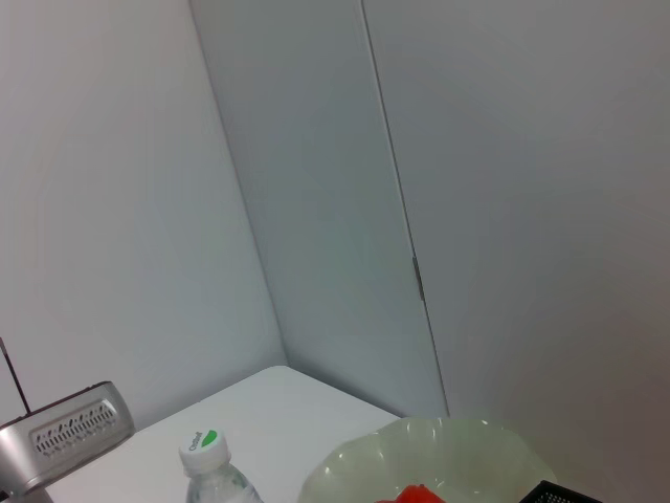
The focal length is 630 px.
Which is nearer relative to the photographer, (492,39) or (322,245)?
(492,39)

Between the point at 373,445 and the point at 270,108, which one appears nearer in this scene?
the point at 373,445

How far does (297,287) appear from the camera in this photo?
890mm

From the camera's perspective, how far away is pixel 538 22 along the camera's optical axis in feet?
1.410

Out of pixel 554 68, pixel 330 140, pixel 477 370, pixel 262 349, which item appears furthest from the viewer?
pixel 262 349

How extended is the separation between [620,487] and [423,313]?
0.235 m

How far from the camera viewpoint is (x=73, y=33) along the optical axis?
2.622ft

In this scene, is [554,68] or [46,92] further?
[46,92]

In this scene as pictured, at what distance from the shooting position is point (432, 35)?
1.684 feet

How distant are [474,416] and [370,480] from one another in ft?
0.404

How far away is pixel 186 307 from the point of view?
0.921m

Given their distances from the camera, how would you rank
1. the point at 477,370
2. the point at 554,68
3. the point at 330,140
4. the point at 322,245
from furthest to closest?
1. the point at 322,245
2. the point at 330,140
3. the point at 477,370
4. the point at 554,68

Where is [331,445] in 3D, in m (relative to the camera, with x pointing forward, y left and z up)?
(0.730, 0.012, -0.222)

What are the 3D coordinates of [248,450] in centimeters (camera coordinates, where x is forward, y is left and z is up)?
(76.3, 11.2, -23.6)

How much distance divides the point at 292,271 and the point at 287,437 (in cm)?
22.8

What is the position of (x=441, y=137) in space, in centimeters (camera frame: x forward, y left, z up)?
(54.3, -8.5, 9.8)

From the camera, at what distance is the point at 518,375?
56.4 centimetres

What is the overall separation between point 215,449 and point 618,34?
0.367 meters

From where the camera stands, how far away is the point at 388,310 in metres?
0.707

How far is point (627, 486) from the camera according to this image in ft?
1.646

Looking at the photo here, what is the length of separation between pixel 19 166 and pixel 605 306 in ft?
2.240

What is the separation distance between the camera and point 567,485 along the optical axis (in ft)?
1.837

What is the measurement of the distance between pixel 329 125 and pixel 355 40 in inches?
4.29
